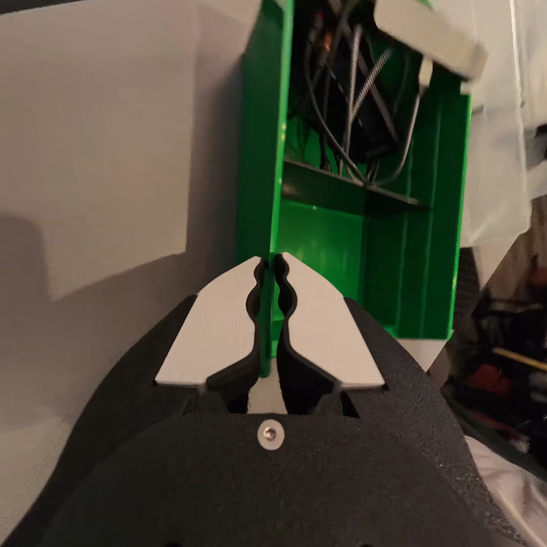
Query: Could you check which is nearer to the camera, the spot at (306, 349) or the spot at (295, 180)?
Result: The spot at (306, 349).
Query: Which one's nearer, the grey table near (103, 133) or the green bin near (429, 207)?
Result: The grey table.
Query: Give me the depth of the dark divider near (349, 189). A rough figure will do.
Result: 0.21 m.
Query: Based on this photo, what's the distance between the green bin near (429, 207) and the dark divider near (349, 189)? A rough figure will do.
Result: 0.10 m.
Query: Which is nearer to the camera, would you say: the spot at (234, 205) or the spot at (504, 491)?
Result: The spot at (234, 205).
Query: Which has more distance from the camera: the spot at (49, 227) or the spot at (279, 162)?
Result: The spot at (49, 227).
